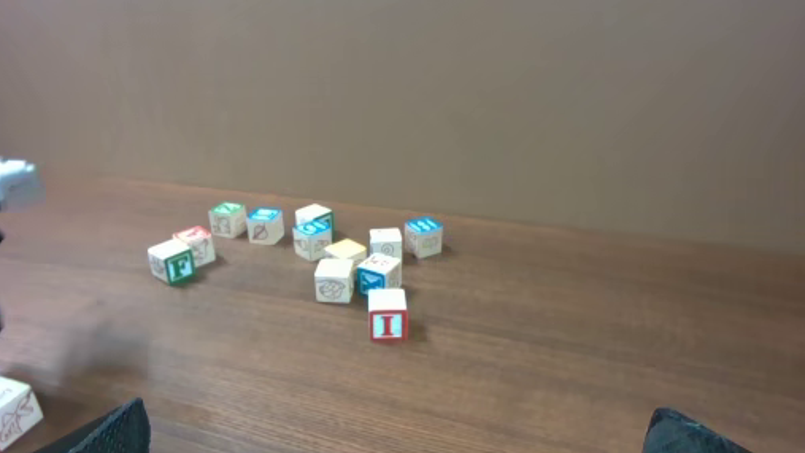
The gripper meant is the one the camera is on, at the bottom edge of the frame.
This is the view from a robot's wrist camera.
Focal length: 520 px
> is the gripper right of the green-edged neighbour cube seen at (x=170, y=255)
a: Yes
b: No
a
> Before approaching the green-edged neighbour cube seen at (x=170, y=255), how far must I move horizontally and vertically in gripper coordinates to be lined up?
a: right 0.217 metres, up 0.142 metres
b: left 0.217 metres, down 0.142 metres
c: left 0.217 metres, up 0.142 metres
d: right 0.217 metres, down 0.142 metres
b
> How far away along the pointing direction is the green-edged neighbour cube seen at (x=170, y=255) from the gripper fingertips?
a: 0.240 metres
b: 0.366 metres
b
